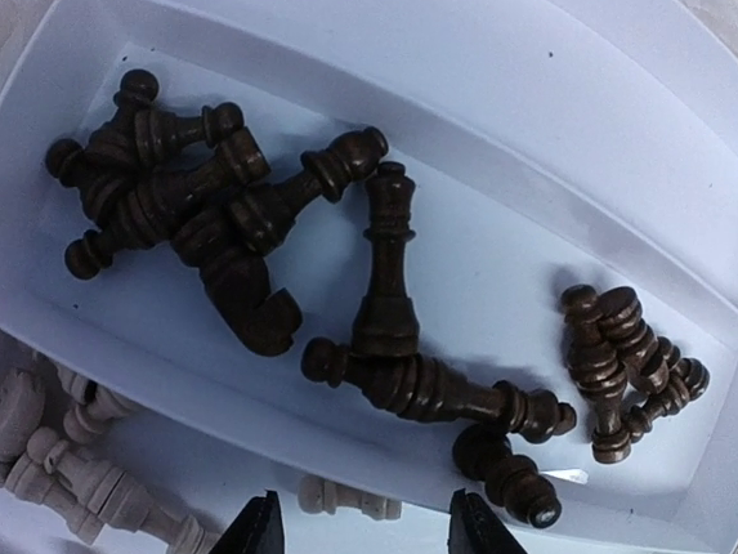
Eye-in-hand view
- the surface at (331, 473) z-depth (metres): 0.094
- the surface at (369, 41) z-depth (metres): 0.120
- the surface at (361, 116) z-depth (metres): 0.115
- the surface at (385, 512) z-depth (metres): 0.111
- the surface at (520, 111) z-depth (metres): 0.129
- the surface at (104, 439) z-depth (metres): 0.109
